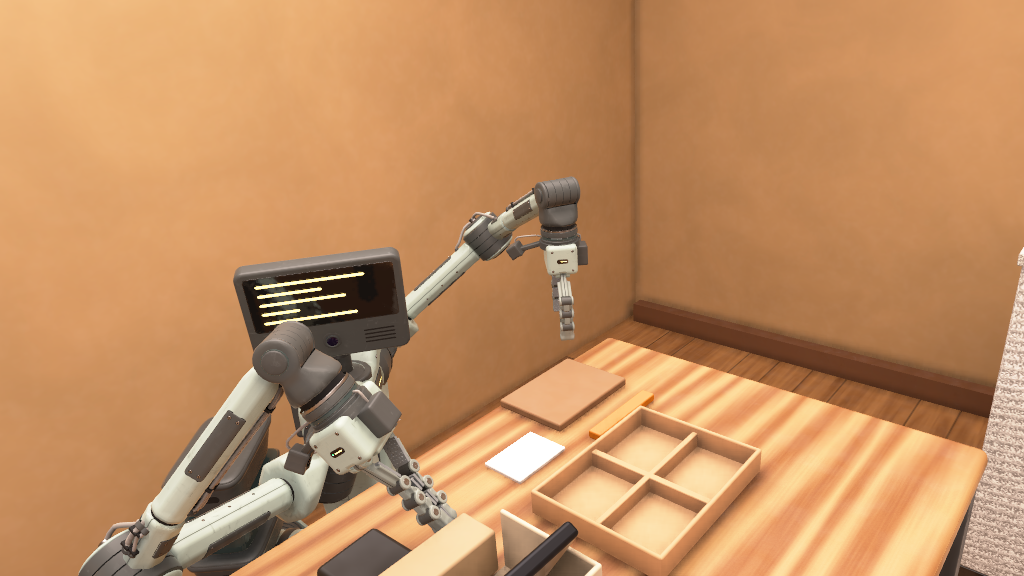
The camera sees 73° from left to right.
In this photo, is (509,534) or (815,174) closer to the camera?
(509,534)

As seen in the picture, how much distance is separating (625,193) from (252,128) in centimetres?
179.1

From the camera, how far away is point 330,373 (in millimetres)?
695

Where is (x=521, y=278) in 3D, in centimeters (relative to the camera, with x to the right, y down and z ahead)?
(3.7, -3.7, 270.3)

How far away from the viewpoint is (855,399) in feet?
8.391

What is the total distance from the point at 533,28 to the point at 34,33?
155.1 centimetres

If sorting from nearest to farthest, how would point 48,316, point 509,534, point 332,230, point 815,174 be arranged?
1. point 509,534
2. point 48,316
3. point 332,230
4. point 815,174

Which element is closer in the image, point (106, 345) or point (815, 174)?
point (106, 345)

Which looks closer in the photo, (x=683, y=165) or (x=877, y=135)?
(x=877, y=135)

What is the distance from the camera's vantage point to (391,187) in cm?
214.7

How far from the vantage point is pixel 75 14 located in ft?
4.752

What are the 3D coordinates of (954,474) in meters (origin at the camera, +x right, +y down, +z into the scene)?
(0.546, 0.230, 0.850)

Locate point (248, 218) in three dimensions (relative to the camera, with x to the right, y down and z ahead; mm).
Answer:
(-697, -184, 1822)

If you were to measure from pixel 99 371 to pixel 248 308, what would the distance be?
78.4 cm

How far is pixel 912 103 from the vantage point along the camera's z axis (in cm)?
231.4

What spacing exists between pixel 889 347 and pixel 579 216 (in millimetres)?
1298

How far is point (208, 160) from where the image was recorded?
171.4 centimetres

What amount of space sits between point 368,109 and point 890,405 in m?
2.091

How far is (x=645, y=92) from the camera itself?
298.2cm

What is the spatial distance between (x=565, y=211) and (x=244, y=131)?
102.3cm

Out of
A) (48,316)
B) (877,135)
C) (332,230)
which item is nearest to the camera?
(48,316)

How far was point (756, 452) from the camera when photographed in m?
0.861

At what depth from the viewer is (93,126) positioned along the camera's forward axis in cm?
151.4
